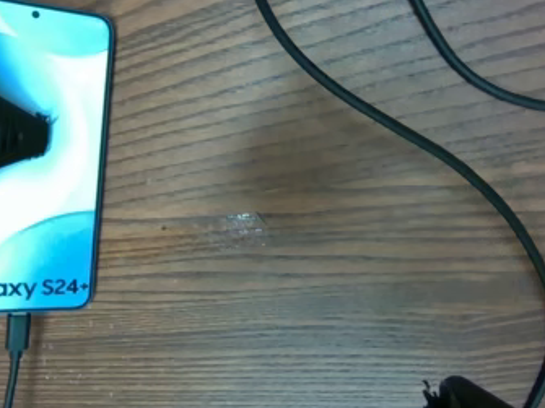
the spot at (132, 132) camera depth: 27 cm
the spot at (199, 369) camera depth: 29 cm
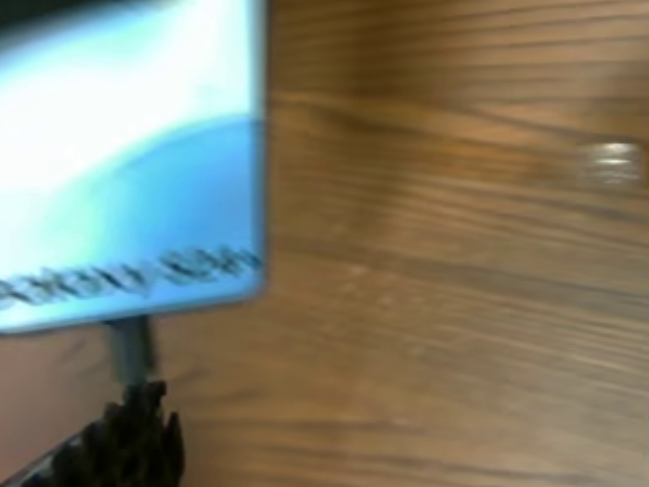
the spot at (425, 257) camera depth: 31 cm
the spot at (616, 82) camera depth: 24 cm
